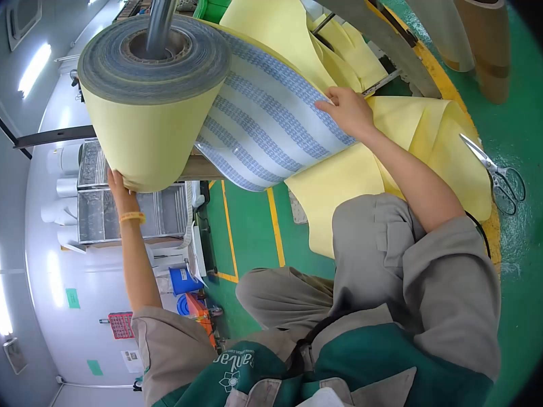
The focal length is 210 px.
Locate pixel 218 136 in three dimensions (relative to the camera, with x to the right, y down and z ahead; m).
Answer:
(-0.129, -0.166, 0.488)

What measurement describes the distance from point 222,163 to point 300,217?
37.5 cm

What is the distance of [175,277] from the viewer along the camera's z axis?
240.3 cm

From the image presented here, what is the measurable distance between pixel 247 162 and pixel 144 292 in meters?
0.371

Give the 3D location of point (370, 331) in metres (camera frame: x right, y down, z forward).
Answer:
(0.111, 0.139, 0.180)

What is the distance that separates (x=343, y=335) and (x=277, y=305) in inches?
9.59

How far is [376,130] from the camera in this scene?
0.270 metres

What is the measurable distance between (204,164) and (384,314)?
60.6 cm

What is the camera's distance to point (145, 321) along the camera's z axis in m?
0.258

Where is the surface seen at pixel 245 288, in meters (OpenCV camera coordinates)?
(-0.057, 0.193, 0.448)

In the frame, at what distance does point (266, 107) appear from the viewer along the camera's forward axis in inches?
15.31

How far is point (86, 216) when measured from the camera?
6.277ft

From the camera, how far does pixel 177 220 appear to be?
268.6 cm

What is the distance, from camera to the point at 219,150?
0.521 meters

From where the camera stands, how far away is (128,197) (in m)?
0.386

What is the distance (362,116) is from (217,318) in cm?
235.7

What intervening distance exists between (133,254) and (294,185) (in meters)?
0.489

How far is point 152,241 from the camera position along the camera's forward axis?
230.5cm
